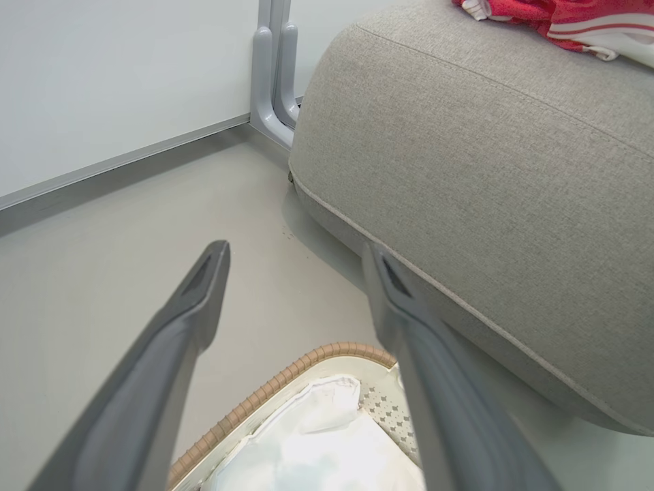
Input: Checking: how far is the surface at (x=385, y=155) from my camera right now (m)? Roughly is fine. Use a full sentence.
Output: Along the camera's viewing axis, the surface at (x=385, y=155) is 0.36 meters out.
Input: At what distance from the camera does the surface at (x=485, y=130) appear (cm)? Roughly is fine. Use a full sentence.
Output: Relative to the camera, the surface at (x=485, y=130) sits at a depth of 31 centimeters.
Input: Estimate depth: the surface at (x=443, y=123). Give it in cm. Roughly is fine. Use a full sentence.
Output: The estimated depth of the surface at (x=443, y=123) from the camera is 32 centimeters.
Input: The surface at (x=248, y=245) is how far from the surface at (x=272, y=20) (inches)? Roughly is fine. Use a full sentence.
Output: As the crow flies, the surface at (x=272, y=20) to the surface at (x=248, y=245) is 15 inches.
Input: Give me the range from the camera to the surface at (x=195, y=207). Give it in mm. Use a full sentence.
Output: From the lens, the surface at (x=195, y=207) is about 528 millimeters away.
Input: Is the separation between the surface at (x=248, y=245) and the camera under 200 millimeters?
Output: no
